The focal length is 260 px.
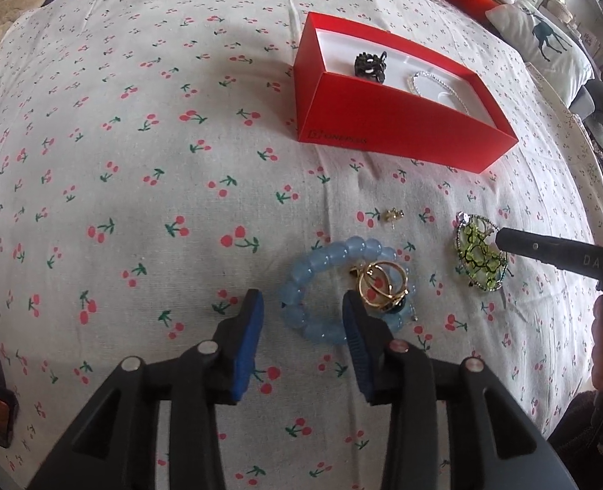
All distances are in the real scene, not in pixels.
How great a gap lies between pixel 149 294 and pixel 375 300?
115mm

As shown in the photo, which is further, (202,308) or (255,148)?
(255,148)

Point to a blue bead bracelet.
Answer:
(312, 280)

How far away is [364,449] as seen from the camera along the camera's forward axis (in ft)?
0.338

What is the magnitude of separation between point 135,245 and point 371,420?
0.150m

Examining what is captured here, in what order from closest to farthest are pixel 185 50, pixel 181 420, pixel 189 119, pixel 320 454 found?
pixel 181 420 < pixel 320 454 < pixel 189 119 < pixel 185 50

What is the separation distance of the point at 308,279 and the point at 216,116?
0.375ft

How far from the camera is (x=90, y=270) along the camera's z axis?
104 mm

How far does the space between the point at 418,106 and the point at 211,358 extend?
16.3 cm

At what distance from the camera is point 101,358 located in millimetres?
92

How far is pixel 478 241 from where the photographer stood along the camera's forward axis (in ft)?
0.552

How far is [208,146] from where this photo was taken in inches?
5.39

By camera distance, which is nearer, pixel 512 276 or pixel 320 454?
pixel 320 454

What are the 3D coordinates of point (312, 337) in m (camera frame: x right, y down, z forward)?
(0.005, 0.045, 0.121)

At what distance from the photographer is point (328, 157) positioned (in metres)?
0.159

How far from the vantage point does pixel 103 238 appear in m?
0.110

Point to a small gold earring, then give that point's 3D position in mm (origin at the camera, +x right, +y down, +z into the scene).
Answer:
[393,214], at (58, -19, 159)

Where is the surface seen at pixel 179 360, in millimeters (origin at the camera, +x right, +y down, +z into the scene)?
(-38, 37, 70)

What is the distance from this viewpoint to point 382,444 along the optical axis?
0.105 metres
